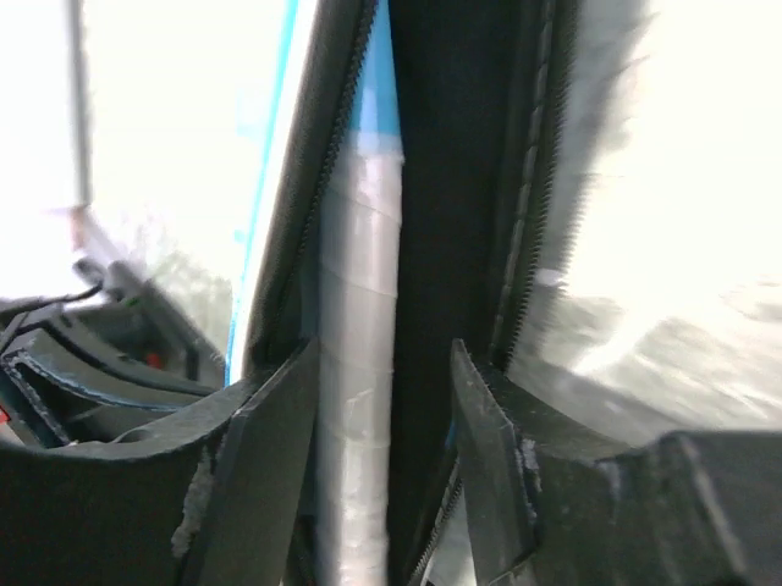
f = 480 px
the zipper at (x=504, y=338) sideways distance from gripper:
right by 0.037 m
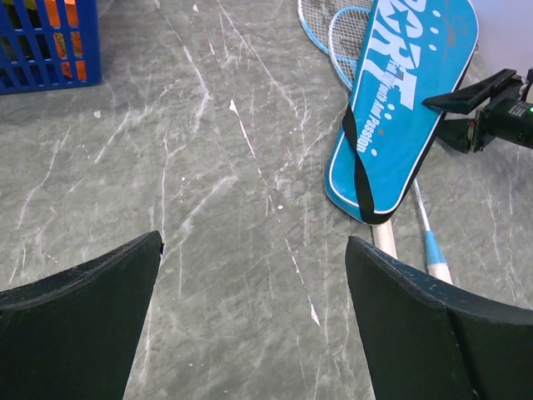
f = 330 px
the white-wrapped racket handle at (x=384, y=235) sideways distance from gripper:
right by 0.161 m
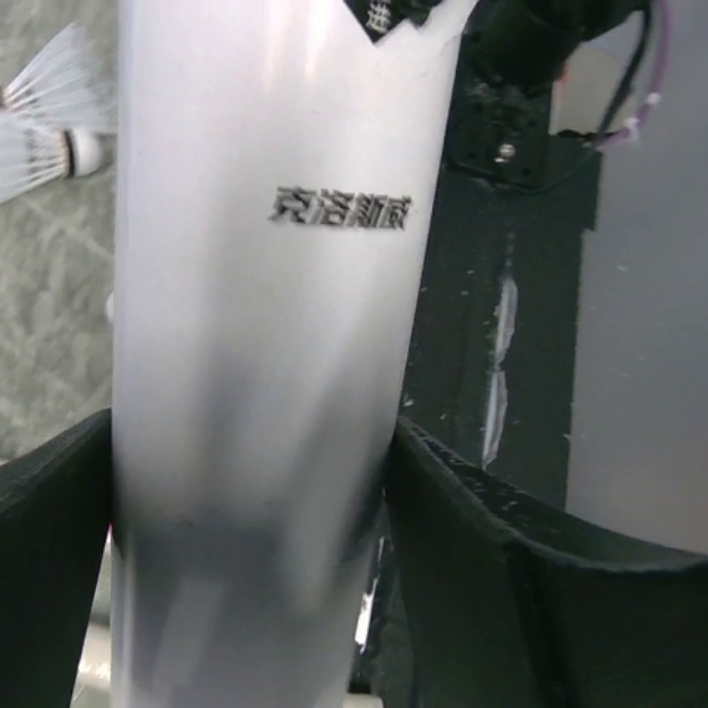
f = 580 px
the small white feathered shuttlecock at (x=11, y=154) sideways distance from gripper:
left by 0.150 m
